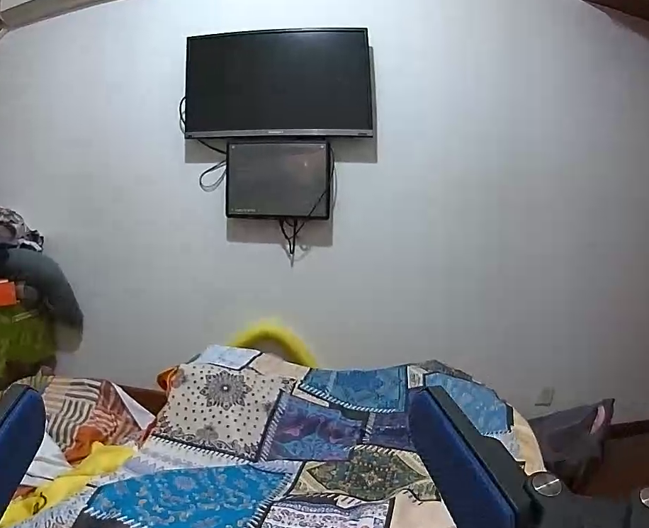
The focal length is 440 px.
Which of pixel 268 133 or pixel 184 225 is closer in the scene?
pixel 268 133

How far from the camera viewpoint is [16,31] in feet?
5.422

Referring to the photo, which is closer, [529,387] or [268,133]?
[268,133]

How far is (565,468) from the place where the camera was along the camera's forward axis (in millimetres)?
1406

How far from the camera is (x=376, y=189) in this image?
1.683 meters

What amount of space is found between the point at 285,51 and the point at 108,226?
106.0cm

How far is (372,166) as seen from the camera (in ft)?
5.492

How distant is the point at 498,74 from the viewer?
5.293ft

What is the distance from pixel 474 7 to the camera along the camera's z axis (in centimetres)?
158.5

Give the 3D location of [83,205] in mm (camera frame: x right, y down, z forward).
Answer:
(-1058, -267, 1728)

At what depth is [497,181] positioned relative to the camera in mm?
1659

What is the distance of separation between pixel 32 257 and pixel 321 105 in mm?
1325

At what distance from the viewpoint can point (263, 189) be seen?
1.623 meters

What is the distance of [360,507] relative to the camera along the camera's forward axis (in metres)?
0.524

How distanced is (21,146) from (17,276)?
28.62 inches

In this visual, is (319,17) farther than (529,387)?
No

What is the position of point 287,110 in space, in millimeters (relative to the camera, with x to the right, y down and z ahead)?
(-124, -580, 1595)

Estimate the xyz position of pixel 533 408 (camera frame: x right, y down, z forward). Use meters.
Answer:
(0.983, 0.630, 1.763)

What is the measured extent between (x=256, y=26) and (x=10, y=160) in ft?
4.483

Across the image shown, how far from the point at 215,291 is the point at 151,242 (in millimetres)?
347

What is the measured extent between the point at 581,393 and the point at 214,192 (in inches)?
74.67
